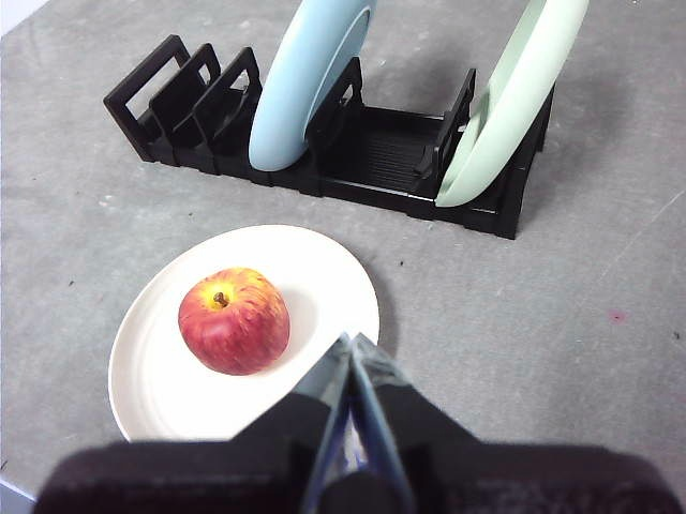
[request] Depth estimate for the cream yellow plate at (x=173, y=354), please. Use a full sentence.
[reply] The estimated depth of the cream yellow plate at (x=173, y=354) from the camera is 14.8 inches.
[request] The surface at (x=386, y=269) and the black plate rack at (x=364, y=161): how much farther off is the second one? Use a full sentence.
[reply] With the surface at (x=386, y=269) set to zero depth, the black plate rack at (x=364, y=161) sits at 2.8 inches.
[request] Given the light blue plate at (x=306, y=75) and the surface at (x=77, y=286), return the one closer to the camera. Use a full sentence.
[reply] The light blue plate at (x=306, y=75) and the surface at (x=77, y=286) differ in depth, and the closer of them is the light blue plate at (x=306, y=75).
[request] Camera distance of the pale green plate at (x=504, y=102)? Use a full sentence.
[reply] Relative to the camera, the pale green plate at (x=504, y=102) sits at a depth of 10.7 inches.
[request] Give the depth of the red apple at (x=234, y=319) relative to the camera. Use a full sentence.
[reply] Along the camera's viewing axis, the red apple at (x=234, y=319) is 12.1 inches out.
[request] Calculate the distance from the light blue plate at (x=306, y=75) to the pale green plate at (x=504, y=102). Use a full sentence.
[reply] From the light blue plate at (x=306, y=75) to the pale green plate at (x=504, y=102) it is 5.3 inches.
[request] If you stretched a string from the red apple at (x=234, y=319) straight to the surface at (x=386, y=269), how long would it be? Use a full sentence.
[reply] Measured in 3D, the distance from the red apple at (x=234, y=319) to the surface at (x=386, y=269) is 5.5 inches.
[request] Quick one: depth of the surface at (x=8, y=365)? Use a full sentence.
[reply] The camera is separated from the surface at (x=8, y=365) by 15.9 inches.
